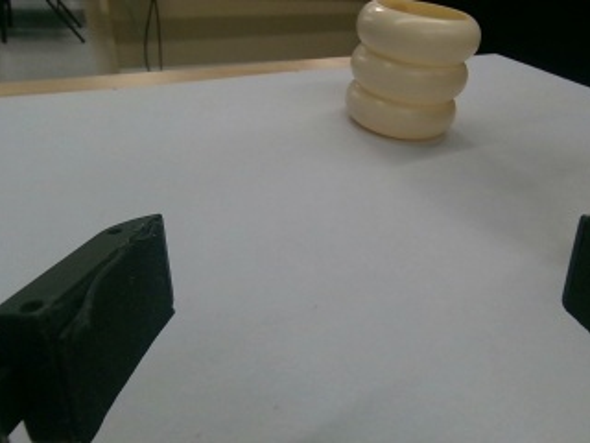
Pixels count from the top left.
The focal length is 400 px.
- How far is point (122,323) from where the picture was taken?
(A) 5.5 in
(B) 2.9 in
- (B)
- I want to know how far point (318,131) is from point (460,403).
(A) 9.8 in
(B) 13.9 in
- (A)
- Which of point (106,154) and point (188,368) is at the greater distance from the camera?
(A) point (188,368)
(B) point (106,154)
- (B)
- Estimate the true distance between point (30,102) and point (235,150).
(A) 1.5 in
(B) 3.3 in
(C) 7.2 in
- (C)
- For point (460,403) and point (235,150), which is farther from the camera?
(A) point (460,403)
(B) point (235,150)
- (B)
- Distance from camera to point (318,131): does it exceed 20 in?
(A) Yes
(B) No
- (B)
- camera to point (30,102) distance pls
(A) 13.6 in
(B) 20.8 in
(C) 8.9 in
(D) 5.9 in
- (A)
